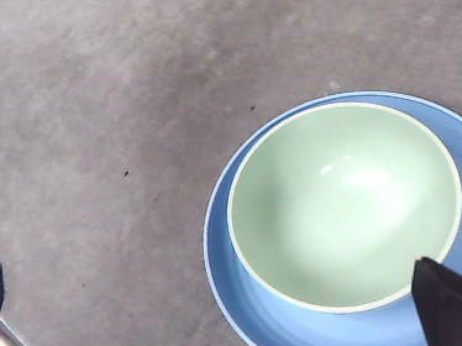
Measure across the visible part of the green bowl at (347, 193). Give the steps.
Physical size ~ 13.8 cm
Edge pixels: (265, 285), (424, 126)
Size in pixels = sqrt((424 - 265)**2 + (285 - 126)**2) = 225 px
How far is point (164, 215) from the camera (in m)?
0.44
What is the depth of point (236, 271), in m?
0.38
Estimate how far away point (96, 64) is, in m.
0.56
